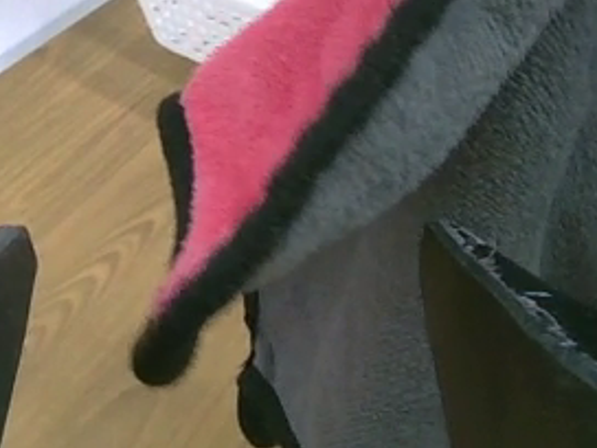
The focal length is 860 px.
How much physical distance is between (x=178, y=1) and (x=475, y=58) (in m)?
0.427

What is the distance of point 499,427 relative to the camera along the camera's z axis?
10.9cm

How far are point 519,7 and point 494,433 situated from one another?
0.073 m

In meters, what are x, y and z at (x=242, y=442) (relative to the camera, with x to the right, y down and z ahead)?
(-0.027, 0.102, 0.414)

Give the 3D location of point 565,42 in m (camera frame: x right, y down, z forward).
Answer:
(0.052, -0.036, 0.169)

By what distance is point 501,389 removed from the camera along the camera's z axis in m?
0.108

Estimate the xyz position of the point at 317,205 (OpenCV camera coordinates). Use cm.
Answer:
(0.3, -0.3, 14.5)

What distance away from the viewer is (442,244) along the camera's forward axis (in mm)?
137

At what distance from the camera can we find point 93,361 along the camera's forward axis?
43.8cm

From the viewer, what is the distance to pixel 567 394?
88mm

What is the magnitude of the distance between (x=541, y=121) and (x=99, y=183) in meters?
0.386

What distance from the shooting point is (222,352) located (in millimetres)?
447

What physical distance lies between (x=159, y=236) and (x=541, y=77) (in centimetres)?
35.1

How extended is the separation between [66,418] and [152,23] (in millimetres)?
293

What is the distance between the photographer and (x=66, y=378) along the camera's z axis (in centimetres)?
43.0

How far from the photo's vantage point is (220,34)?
544 millimetres

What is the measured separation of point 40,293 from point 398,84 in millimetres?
364

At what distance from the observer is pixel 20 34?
625mm
